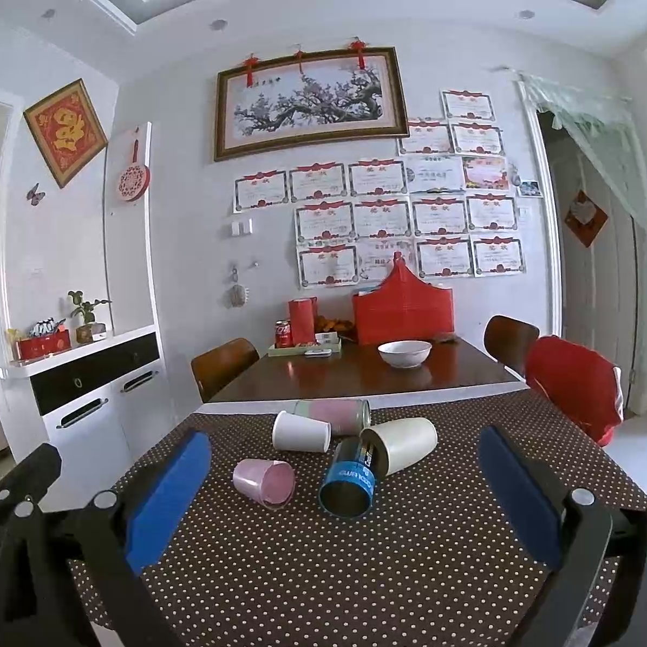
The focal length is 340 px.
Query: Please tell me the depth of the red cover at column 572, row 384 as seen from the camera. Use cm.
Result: 69.7
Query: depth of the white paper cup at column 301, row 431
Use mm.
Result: 552
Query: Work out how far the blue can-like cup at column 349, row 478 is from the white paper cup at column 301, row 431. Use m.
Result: 0.190
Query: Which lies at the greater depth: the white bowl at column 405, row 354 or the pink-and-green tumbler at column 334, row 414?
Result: white bowl
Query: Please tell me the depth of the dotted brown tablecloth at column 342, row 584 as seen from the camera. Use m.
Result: 0.276
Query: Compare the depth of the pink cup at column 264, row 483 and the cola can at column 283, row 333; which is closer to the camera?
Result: pink cup
